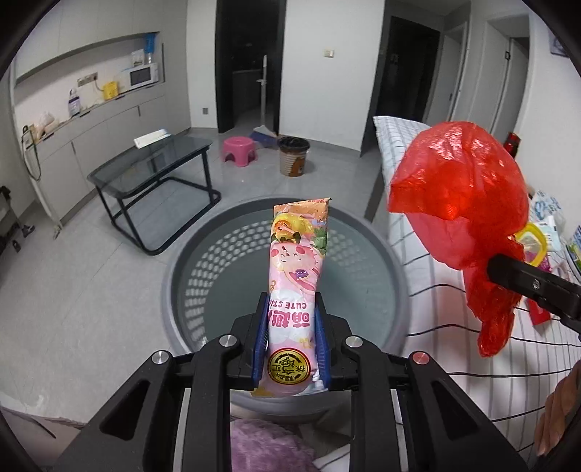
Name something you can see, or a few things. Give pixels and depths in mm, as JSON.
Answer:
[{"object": "round grey perforated basket", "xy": [203, 269], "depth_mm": 273}, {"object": "pink snack wrapper", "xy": [296, 276], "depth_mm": 116}, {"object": "pink stool", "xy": [240, 149], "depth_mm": 1728}, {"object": "waste bin", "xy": [293, 156], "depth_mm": 1599}, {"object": "bed", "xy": [391, 137], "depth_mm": 534}]

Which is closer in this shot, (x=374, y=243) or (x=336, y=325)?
(x=336, y=325)

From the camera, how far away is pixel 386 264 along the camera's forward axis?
0.794 ft

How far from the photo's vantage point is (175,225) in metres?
1.268

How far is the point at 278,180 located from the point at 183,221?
2.579 feet

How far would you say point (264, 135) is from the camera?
77.13 inches

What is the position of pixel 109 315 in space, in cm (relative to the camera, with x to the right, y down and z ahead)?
(-92.5, 36.9, 80.6)

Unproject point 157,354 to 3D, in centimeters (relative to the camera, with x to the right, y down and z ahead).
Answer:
(-4.9, 4.1, 6.3)

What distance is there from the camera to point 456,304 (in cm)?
17.1

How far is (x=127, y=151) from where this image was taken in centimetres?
113.8

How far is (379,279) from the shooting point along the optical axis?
0.257 meters

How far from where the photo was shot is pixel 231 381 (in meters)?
0.064

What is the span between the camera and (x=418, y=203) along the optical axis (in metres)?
0.104

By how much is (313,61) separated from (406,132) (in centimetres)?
168.5

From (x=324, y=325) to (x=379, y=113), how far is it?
147.27 inches

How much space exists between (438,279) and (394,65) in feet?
11.786

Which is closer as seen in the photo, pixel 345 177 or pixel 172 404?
pixel 172 404

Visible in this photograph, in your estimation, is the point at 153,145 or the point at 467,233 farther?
the point at 153,145
